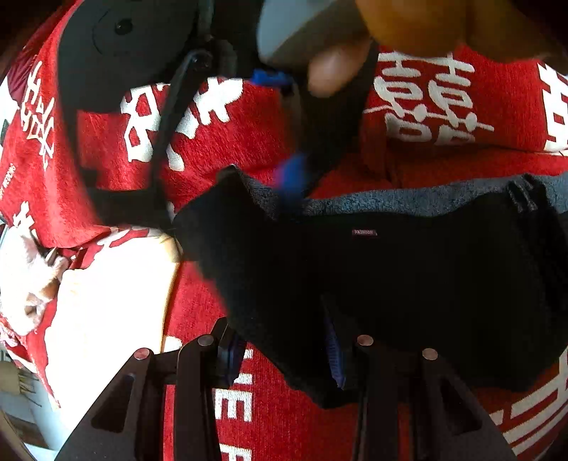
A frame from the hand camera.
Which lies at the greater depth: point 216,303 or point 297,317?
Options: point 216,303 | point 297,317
point 216,303
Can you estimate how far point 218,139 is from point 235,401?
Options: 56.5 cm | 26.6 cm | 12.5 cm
26.6 cm
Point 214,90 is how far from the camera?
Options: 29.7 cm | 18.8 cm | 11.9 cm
18.8 cm
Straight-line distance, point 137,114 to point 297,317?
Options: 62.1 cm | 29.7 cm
29.7 cm
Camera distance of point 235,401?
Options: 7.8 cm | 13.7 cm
13.7 cm
